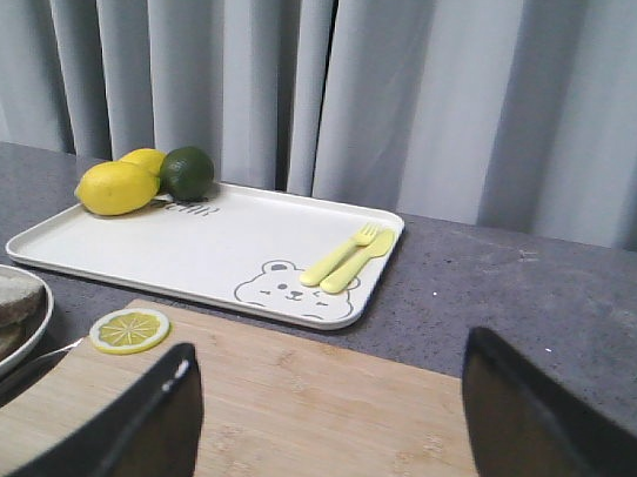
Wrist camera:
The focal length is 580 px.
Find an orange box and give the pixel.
This photo doesn't show any orange box.
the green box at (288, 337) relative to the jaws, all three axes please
I'd need a view that shows the green box, and this one doesn't.
